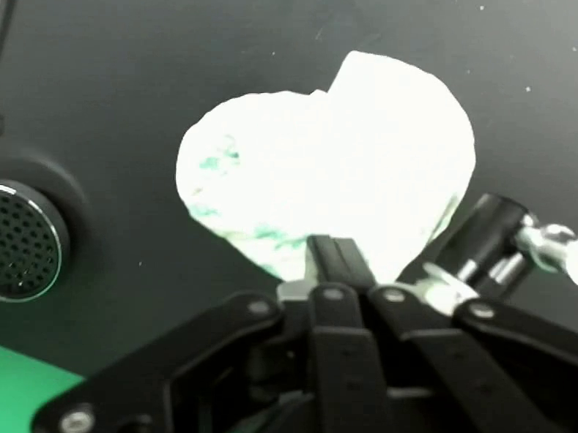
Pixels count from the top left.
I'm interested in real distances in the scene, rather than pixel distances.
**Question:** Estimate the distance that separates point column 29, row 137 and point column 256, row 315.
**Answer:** 310 millimetres.

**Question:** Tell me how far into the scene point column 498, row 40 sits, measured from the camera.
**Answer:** 325 millimetres.

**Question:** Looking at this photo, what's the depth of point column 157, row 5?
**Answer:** 323 millimetres.

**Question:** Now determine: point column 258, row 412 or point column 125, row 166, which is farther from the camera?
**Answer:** Point column 125, row 166.

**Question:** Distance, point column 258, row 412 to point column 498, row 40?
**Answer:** 282 millimetres.

